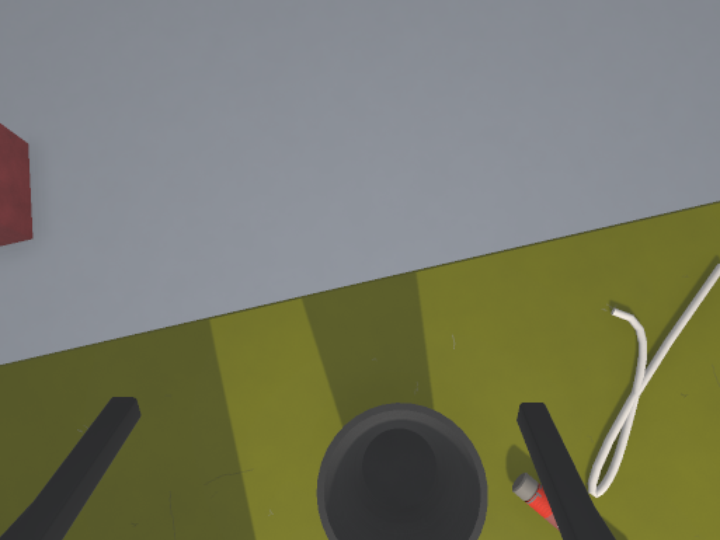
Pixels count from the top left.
From the camera's viewpoint, the farther of the cup at column 402, row 494 and the point at column 23, row 164 is the point at column 23, row 164.
When the point at column 326, row 463 and the point at column 291, row 79 are compared by distance to the camera, the closer is the point at column 326, row 463.
Seen from the camera, the point at column 195, row 112 lies at a depth of 1222 mm.
The camera is separated from the point at column 680, row 413 by 263 mm.
The z-distance from the camera to the point at column 573, row 129 is 1136 mm.
The distance from the point at column 291, row 79 to the cup at column 402, row 494 is 1168 mm.
The actual distance between the point at column 195, row 112 and the point at column 326, row 463 is close to 1204 mm.
The range from the camera to the point at column 87, row 145 is 1216 mm.
